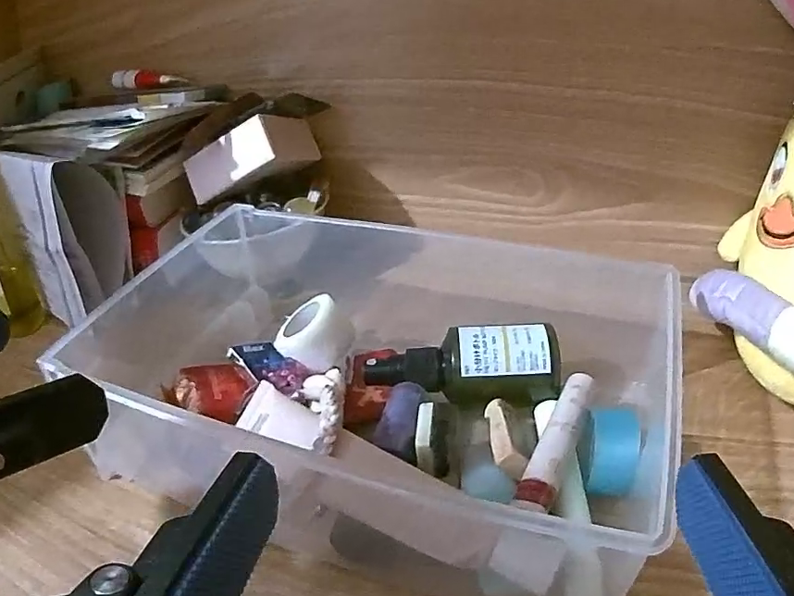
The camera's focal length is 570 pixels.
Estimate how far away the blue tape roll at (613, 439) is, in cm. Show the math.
Real size ≈ 3.8 cm
Opposite edges: (613, 497), (615, 407)
Size in pixels = √((615 − 613)² + (497 − 407)²) = 90 px
Distance from the camera = focal length × real size / size in pixels = 570 × 3.8 / 90 = 24.1 cm
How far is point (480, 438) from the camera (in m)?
0.251
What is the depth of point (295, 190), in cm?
38.7
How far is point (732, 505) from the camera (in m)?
0.092
